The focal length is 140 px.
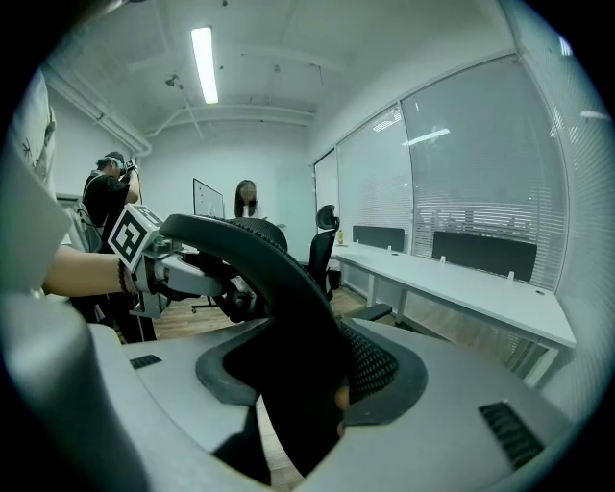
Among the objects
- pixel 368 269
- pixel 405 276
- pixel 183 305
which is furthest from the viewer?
pixel 183 305

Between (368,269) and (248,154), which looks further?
(248,154)

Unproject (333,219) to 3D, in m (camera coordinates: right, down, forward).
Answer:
(0.194, -0.202, 1.107)

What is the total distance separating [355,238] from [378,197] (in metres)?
0.662

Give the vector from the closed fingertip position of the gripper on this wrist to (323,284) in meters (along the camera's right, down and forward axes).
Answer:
(0.127, 0.276, 1.075)

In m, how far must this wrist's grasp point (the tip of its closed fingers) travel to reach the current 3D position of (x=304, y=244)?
3.232

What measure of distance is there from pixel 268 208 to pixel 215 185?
121.4cm

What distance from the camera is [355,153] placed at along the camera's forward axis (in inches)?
71.23

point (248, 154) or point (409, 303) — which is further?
point (248, 154)

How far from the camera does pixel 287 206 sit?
3.109 meters

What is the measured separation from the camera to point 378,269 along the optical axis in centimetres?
97.4

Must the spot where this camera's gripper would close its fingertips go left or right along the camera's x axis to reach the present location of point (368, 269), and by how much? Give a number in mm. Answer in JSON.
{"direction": "right", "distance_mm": 451}

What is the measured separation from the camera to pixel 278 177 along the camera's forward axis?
296.6cm

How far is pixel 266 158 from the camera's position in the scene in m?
2.832

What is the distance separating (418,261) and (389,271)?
401 millimetres

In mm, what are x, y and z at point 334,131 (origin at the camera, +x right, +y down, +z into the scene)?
(447, -1978, 2110)

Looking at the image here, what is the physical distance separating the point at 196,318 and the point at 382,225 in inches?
101.51

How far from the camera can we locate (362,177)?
5.768ft

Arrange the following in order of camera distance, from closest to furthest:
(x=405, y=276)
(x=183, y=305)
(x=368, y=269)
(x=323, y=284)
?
1. (x=405, y=276)
2. (x=368, y=269)
3. (x=323, y=284)
4. (x=183, y=305)

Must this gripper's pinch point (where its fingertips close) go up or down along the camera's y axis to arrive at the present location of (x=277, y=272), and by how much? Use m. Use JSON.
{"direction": "up", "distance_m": 0.038}

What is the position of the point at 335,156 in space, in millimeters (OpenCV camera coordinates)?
(446, -1488, 2173)

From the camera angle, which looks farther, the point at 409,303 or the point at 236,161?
the point at 236,161

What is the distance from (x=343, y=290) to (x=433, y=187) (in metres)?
1.831

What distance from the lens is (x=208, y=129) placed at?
2271 millimetres

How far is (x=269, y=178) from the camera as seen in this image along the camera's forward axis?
2.915m

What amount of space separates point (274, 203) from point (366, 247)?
216.7 centimetres

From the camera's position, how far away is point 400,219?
1352 mm
